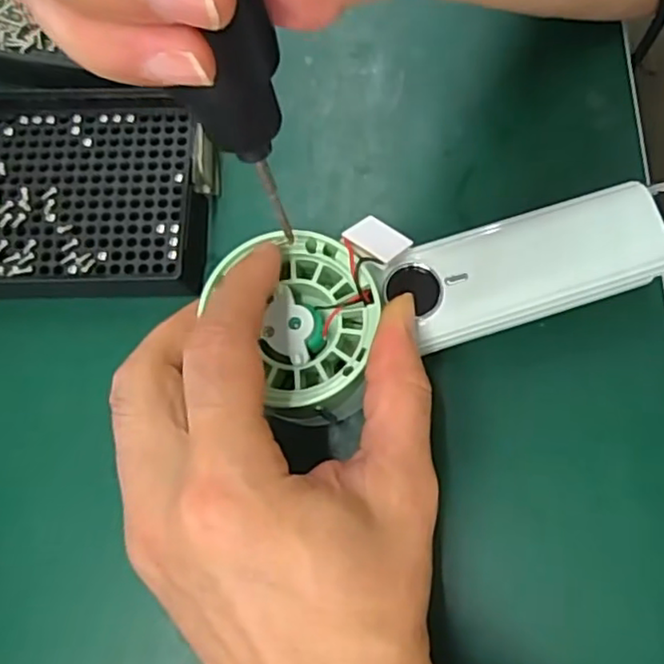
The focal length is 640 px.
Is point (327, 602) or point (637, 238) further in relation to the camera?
point (637, 238)

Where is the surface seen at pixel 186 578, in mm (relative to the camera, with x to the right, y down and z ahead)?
(-37, 65, 176)

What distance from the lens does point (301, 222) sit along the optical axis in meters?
0.287

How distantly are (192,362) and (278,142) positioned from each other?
0.486 ft

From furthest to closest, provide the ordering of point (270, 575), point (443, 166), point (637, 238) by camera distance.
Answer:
point (443, 166), point (637, 238), point (270, 575)

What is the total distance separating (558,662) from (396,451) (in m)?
0.118

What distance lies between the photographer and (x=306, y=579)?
168 millimetres

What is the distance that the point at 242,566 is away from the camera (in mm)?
167

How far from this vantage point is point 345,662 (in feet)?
0.562

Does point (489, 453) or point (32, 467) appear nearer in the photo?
point (489, 453)

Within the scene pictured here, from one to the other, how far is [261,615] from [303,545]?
0.022 meters

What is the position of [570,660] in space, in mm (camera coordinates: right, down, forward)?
(92, 126, 233)

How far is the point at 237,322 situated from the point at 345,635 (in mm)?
92

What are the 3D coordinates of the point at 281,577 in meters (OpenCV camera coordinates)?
(-0.012, 0.063, 0.168)

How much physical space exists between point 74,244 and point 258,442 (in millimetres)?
160

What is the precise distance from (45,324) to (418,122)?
7.53 inches

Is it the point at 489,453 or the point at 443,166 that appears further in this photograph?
the point at 443,166

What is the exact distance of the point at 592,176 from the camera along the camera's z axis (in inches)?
11.03

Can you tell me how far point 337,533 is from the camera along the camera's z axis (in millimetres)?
172

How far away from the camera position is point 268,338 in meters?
0.234

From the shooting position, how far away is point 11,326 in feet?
0.991

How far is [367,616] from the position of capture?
17.4 centimetres

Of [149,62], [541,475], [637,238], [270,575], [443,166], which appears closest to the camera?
[149,62]
